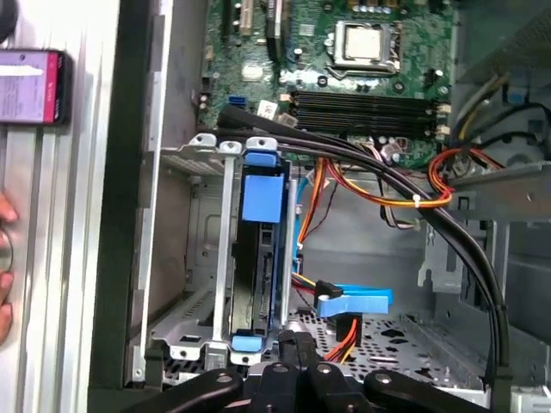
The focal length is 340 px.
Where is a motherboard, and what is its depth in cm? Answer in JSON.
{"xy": [353, 69], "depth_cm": 33.6}
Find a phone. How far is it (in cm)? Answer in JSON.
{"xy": [35, 75], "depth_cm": 35.1}
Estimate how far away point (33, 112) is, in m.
0.351
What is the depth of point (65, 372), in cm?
35.8
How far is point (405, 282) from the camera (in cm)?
34.9
